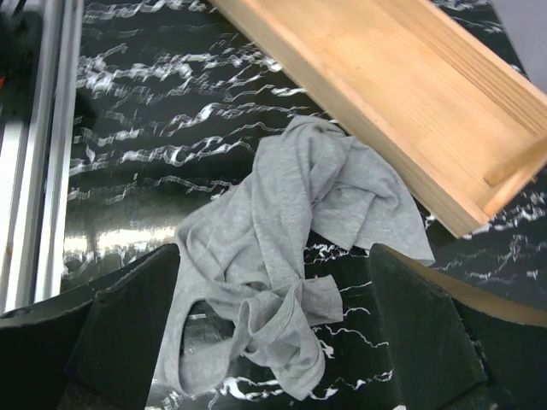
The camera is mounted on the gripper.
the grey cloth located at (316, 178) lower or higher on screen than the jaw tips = higher
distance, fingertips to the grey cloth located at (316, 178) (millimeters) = 227
